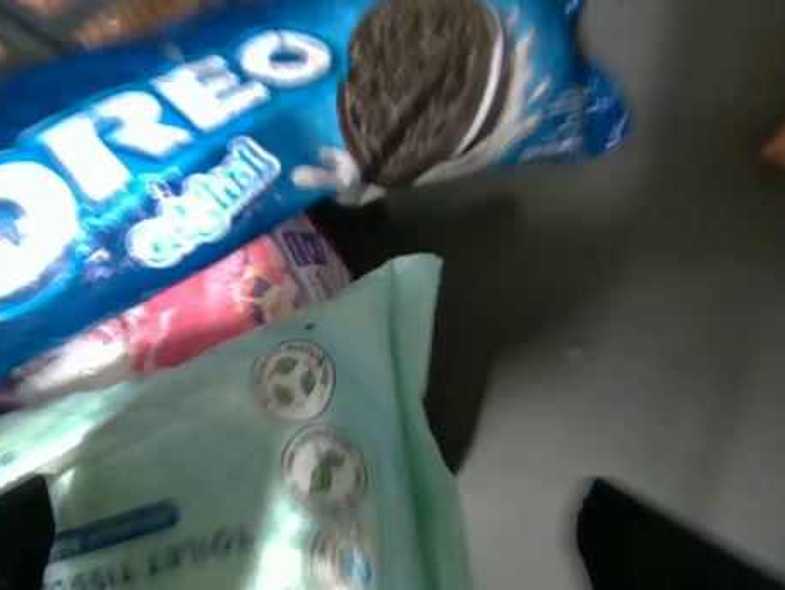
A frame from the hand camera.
1. The Oreo pack at pixel (21, 208), left or right of the fingertips, and how much? Reply in plain English.
5.3 centimetres left, roughly.
2. Report the distance the Oreo pack at pixel (21, 208) lies ahead of the fingertips along the gripper's heading. Reply in plain English.
2.9 centimetres from the fingertips.
